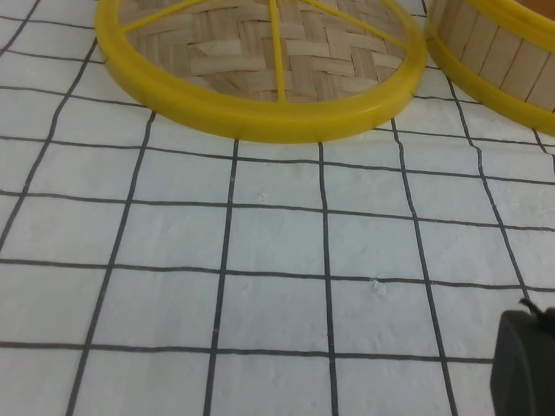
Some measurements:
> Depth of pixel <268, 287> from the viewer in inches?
Roughly 9.6 inches.
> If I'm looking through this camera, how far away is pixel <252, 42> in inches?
12.9 inches, roughly.
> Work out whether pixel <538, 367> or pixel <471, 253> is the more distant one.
Pixel <471, 253> is the farther one.
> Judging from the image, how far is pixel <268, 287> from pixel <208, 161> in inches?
Best guess: 3.4 inches.
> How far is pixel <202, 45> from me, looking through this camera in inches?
Close to 12.9 inches.
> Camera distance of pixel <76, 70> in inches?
It's about 13.4 inches away.
